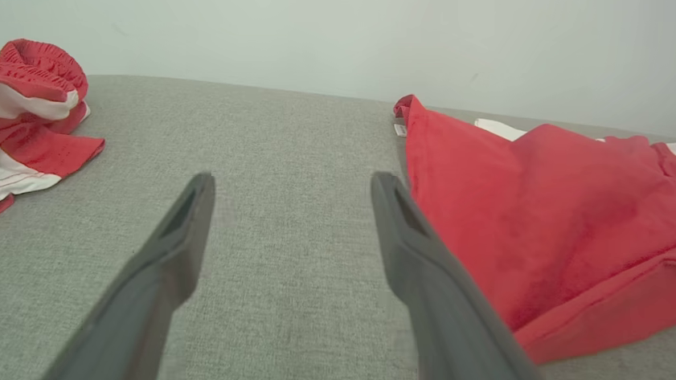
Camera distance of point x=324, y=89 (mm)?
623 mm
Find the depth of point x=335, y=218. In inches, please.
10.4 in
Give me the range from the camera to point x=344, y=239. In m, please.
0.249 m
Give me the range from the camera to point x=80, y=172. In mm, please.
262 mm
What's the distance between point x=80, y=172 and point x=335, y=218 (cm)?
19.0 cm
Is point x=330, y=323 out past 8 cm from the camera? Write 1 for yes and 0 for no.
1
